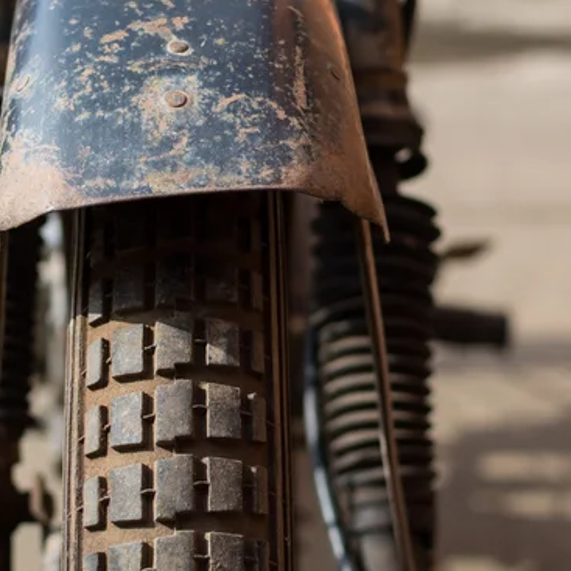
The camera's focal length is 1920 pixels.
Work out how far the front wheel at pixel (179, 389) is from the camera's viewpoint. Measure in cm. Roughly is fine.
approximately 80 cm
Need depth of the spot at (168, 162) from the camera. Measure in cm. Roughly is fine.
approximately 80 cm
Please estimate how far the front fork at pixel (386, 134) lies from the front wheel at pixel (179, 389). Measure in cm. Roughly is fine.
approximately 20 cm
